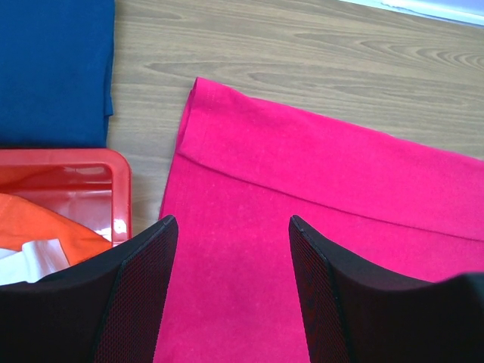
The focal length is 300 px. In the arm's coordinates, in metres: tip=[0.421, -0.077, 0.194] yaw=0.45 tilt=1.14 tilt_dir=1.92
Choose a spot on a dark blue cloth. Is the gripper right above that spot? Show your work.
Dark blue cloth: at (56, 41)
Spot straight below the gripper: (204, 242)
Offset right in the image ≈ -0.158 m
Offset up in the image ≈ 0.195 m
Image right, in the arm's axes = (cos(yaw), sin(yaw)) = (cos(0.45), sin(0.45)) = (0.900, 0.435)
Image up, in the arm's axes = (-sin(yaw), cos(yaw)) = (-0.435, 0.900)
Move = offset right × image right + offset up × image up = -0.158 × (0.900, 0.435) + 0.195 × (-0.435, 0.900) = (-0.227, 0.107) m
New position = tip + move = (0.421, -0.077) + (-0.227, 0.107) = (0.194, 0.030) m
Distance to move = √((-0.227)² + 0.107²) = 0.251 m
Lined up (within 0.02 m)? 0.251 ≥ 0.02, so no
